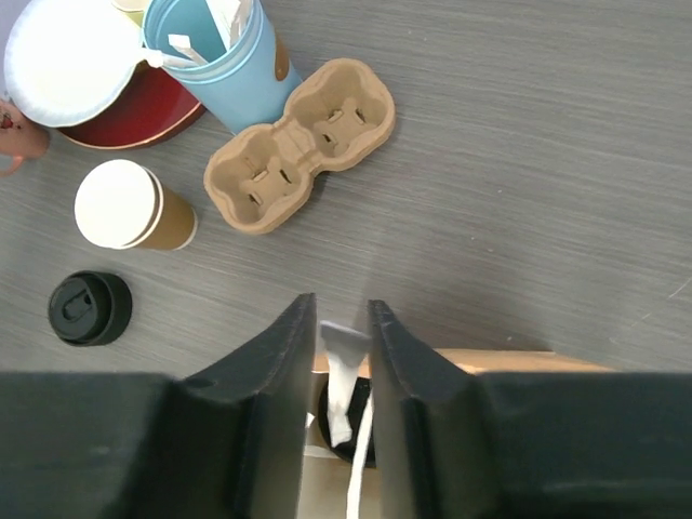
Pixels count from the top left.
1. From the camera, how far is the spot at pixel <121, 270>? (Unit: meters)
0.521 meters.
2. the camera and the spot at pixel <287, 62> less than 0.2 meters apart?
Nope.
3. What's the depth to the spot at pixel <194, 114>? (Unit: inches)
20.0 inches.
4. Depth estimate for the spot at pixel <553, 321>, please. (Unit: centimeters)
41.9 centimeters.
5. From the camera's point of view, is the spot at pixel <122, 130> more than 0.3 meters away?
Yep.
